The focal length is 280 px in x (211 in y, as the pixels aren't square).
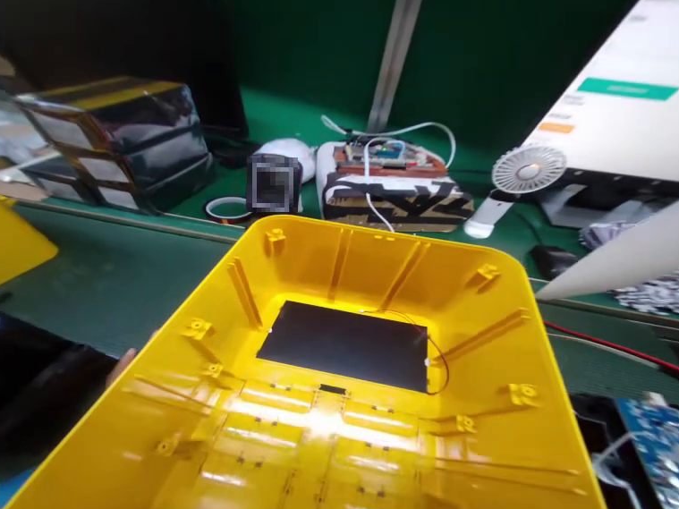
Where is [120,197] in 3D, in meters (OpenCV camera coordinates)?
(-0.361, -0.122, 0.461)

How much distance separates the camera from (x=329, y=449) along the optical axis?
0.241 metres

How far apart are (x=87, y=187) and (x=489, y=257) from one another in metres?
0.603

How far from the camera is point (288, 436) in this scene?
0.804ft

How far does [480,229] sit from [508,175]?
12.9cm

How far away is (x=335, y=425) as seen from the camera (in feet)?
0.842

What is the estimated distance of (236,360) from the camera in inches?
11.99

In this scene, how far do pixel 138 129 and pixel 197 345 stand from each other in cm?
42.5

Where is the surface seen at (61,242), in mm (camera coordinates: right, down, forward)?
(-440, -24, 430)

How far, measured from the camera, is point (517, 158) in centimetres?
42.8

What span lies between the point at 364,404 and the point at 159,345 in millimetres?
222

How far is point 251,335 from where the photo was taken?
329 mm

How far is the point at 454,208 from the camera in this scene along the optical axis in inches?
18.97

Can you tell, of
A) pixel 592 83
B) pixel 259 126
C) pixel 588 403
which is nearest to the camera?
pixel 588 403

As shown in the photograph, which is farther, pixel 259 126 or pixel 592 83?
pixel 259 126

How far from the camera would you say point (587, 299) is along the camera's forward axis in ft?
1.436

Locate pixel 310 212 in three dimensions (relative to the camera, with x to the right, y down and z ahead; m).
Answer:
(-0.068, -0.125, 0.663)

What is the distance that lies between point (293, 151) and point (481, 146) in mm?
1031

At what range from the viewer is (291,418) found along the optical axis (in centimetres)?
25.8

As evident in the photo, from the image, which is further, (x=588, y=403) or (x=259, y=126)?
(x=259, y=126)

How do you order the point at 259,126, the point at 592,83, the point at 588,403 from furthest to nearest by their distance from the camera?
1. the point at 259,126
2. the point at 592,83
3. the point at 588,403

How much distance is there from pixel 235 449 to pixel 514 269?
1.064 feet
